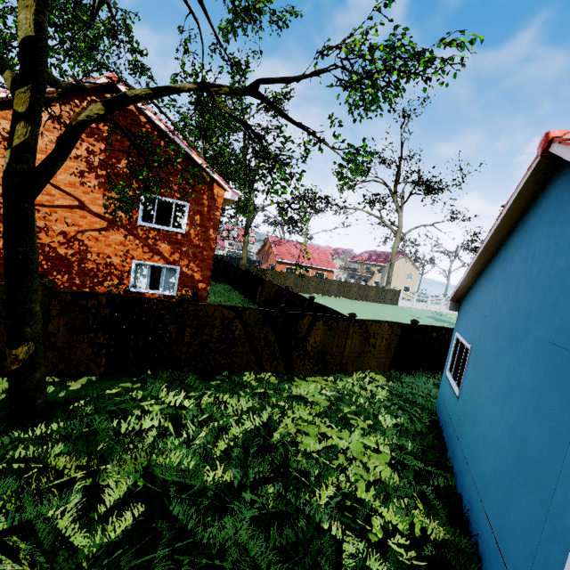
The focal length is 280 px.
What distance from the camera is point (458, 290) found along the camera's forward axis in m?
9.16

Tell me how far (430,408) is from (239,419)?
22.1 feet

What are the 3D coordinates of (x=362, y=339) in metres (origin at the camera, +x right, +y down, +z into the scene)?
(3.19, 2.24, 11.66)

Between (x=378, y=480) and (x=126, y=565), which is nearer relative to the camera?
(x=126, y=565)

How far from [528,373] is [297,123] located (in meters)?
6.73

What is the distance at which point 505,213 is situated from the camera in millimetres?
6047

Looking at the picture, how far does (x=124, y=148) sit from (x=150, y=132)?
132cm

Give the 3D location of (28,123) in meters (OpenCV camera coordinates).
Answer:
(-4.44, -2.80, 4.93)

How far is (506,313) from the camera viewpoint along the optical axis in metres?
5.62

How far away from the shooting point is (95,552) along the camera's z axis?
398cm

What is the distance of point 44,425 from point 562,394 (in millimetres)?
8804

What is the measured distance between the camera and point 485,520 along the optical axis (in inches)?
181

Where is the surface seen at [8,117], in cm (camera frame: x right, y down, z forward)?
(-1015, -616, 1046)

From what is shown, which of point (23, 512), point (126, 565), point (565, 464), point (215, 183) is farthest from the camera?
point (215, 183)

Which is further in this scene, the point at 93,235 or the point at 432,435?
the point at 93,235

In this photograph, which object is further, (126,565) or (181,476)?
(181,476)

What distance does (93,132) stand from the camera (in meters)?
11.5

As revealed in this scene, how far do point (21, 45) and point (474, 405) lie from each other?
1093 centimetres

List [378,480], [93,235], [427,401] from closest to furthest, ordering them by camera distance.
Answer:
1. [378,480]
2. [427,401]
3. [93,235]

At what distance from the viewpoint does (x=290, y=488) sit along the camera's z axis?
5.61 metres

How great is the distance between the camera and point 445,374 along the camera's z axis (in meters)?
9.39

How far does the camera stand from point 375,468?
6.55m

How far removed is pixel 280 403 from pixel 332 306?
22.4 m
